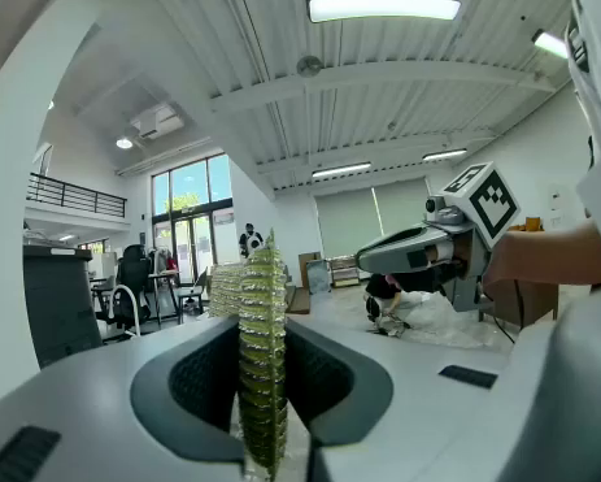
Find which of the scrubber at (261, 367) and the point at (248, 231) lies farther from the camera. point at (248, 231)
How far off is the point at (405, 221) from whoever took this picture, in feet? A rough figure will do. 17
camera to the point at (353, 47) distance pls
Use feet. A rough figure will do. 4
